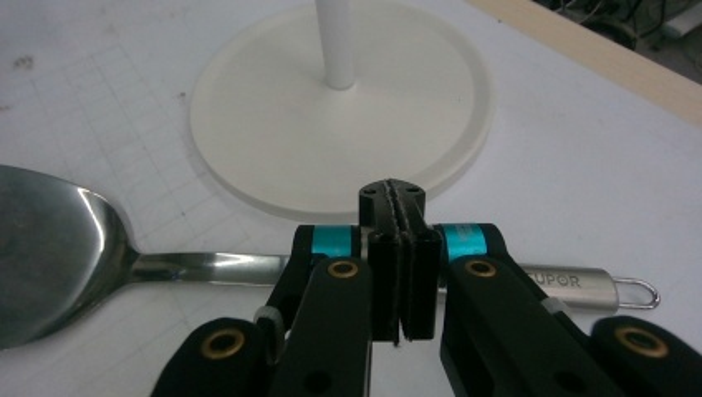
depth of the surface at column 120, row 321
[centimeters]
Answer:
18.2
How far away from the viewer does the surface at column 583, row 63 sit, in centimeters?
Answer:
26.6
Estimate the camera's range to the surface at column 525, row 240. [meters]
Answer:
0.194
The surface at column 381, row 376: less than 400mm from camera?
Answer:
yes
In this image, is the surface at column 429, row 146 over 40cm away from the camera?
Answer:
no
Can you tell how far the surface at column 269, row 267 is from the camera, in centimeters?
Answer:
18.8
